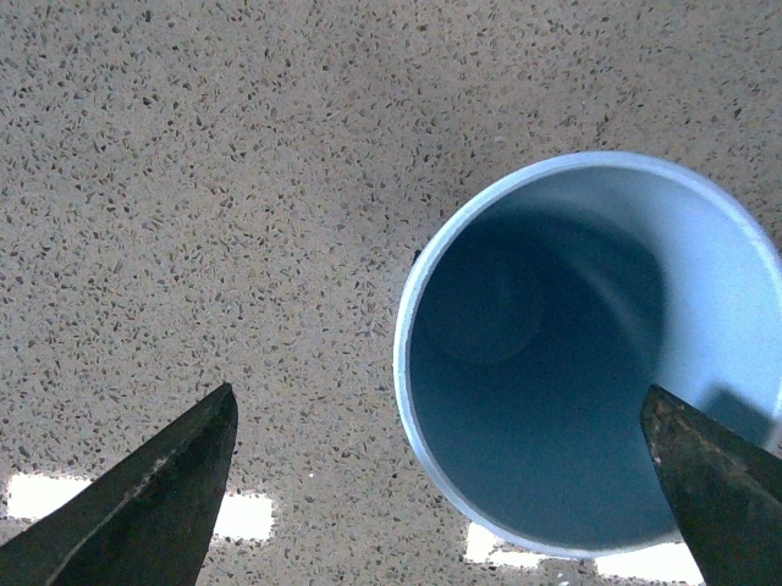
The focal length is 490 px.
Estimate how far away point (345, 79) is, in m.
0.189
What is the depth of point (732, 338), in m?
0.106
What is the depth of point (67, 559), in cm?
5.7
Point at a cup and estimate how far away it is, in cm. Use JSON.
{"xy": [595, 277], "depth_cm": 15.6}
